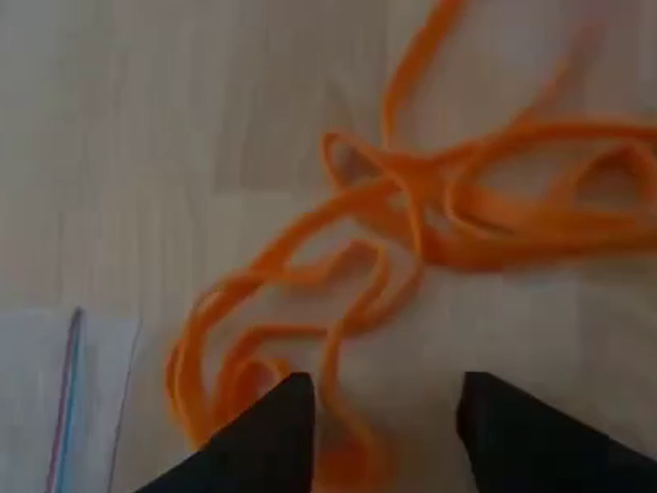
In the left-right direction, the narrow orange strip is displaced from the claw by 21 millimeters right.
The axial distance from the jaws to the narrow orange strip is 8 millimeters.
